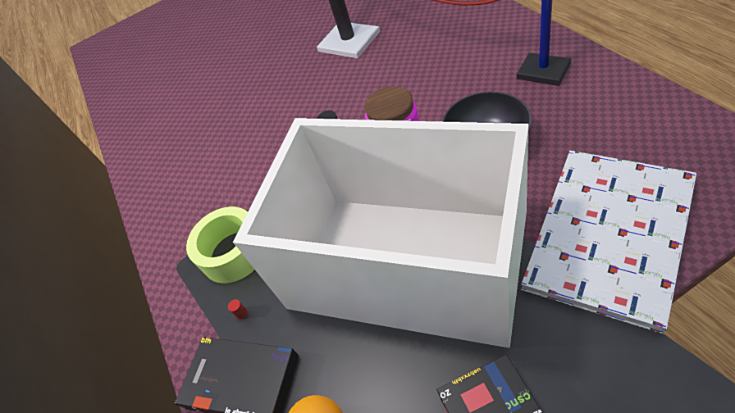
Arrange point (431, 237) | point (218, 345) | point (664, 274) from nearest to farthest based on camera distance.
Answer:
point (664, 274), point (218, 345), point (431, 237)

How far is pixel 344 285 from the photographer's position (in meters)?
0.57

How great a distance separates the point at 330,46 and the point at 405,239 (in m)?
0.52

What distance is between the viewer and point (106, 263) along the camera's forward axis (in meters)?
1.14

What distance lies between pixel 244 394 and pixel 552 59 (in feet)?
2.34

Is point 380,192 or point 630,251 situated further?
point 380,192

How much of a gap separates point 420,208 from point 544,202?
0.572 ft

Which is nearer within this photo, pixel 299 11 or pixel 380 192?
pixel 380 192

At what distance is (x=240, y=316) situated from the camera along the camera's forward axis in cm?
69.3

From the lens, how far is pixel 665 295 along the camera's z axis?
56.7 cm

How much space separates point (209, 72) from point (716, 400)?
105.4 cm

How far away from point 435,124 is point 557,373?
1.039 feet

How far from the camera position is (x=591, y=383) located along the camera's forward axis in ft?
1.78

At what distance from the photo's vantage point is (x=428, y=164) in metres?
0.65

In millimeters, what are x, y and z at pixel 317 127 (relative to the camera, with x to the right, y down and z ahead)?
(-65, -104, 652)

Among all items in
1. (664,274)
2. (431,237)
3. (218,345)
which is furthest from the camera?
(431,237)

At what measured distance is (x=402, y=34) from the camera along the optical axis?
1.02 m

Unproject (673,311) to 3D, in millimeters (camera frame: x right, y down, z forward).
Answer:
(773, 266, 1255)

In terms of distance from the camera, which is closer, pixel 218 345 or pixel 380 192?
pixel 218 345

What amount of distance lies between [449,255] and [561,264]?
142 millimetres

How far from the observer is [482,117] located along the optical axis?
0.81 metres

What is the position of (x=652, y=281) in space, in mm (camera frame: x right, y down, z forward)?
(332, 88, 580)

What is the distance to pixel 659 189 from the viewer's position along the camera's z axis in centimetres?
65.0
